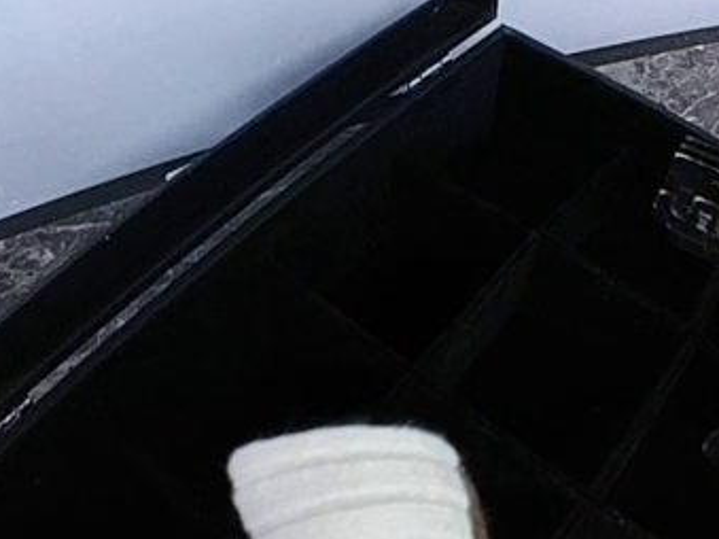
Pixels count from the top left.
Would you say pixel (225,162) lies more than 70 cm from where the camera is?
no
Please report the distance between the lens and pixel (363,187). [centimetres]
31.5 cm
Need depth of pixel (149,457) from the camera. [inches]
10.4 in
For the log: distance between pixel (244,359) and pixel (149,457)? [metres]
0.055 m
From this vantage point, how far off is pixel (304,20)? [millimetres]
374 mm
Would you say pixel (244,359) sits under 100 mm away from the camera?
no
